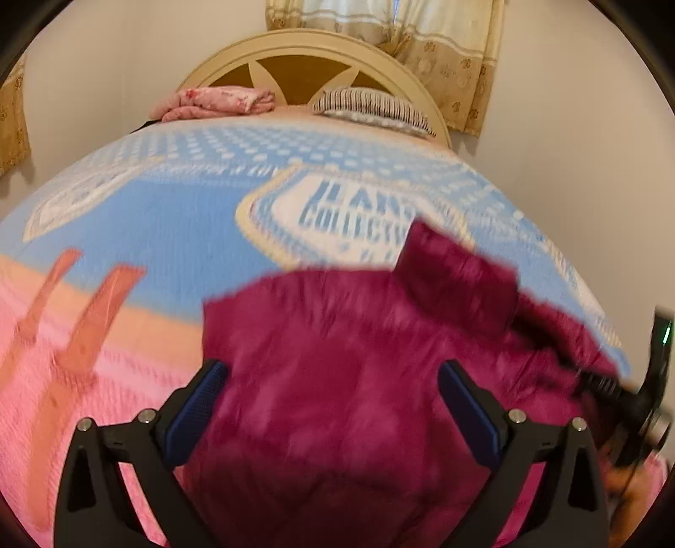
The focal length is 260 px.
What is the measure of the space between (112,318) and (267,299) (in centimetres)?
14.7

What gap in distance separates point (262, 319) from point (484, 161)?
192.6cm

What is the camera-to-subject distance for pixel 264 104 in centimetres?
99.0

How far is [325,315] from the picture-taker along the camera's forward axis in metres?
0.168

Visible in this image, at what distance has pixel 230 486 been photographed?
0.301 ft

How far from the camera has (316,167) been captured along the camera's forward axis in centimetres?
45.5

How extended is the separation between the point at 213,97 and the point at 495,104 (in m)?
1.681

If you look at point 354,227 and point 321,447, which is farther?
point 354,227

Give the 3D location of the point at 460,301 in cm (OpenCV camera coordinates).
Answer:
(11.1, 1.2, 19.9)

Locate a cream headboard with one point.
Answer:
(304, 59)

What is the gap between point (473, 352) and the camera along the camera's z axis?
0.184 m

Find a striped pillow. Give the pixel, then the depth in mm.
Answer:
(371, 108), 1041 mm

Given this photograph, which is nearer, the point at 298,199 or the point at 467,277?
the point at 467,277

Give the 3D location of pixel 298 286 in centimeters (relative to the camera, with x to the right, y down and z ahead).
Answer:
(-2.2, -0.1, 17.9)

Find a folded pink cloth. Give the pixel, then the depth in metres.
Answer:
[215,101], 0.826 metres

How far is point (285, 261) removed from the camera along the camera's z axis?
0.251 m

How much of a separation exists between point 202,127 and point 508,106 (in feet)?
5.993

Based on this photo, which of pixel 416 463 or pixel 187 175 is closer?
pixel 416 463

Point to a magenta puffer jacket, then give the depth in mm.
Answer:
[338,380], 139 mm

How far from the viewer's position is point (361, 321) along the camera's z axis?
0.575 feet

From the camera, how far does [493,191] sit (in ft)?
2.027
